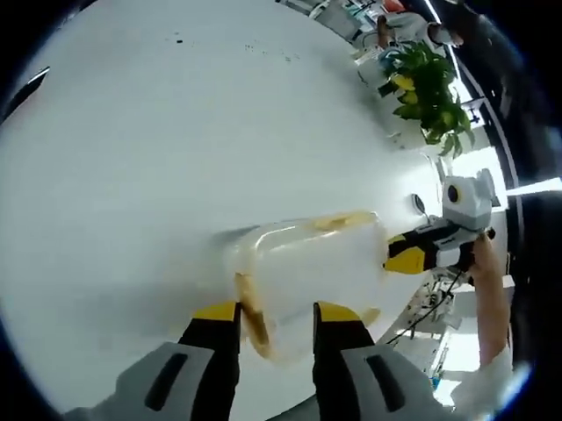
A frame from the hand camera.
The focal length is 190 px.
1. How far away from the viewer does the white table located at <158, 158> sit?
14.6 cm
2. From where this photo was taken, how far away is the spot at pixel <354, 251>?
26.4 cm
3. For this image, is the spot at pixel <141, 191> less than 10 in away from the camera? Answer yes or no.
yes
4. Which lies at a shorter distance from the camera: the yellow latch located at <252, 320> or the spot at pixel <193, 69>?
the yellow latch located at <252, 320>
